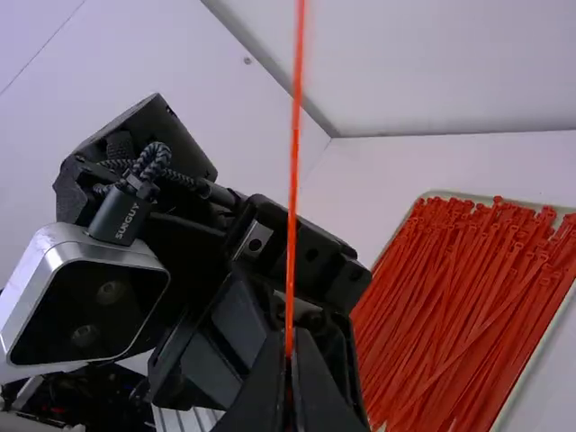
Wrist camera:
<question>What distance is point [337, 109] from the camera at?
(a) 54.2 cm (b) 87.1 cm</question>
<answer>(b) 87.1 cm</answer>
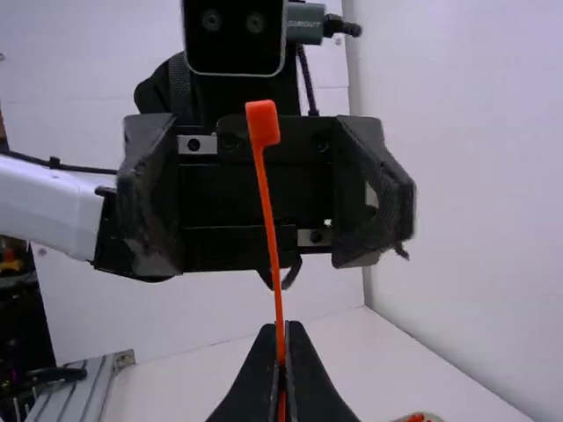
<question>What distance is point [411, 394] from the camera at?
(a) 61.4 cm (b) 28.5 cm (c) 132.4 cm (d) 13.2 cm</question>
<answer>(a) 61.4 cm</answer>
